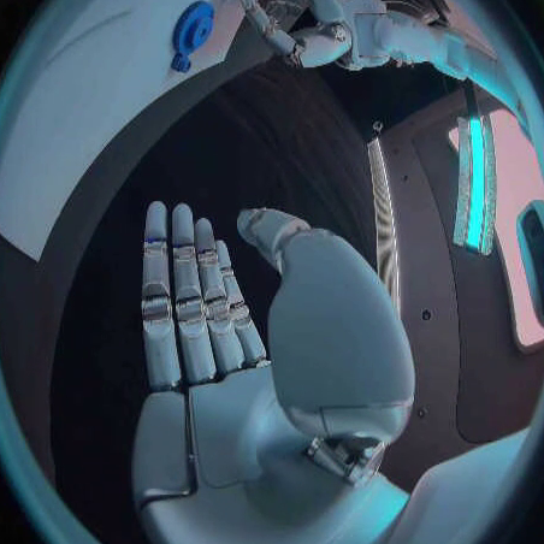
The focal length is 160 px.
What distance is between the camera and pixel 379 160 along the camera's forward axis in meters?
1.960

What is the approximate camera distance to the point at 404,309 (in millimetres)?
1347

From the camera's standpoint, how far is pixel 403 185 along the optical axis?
159.9cm

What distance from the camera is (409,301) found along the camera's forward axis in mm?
1324

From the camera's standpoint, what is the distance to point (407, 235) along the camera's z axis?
148.2 centimetres
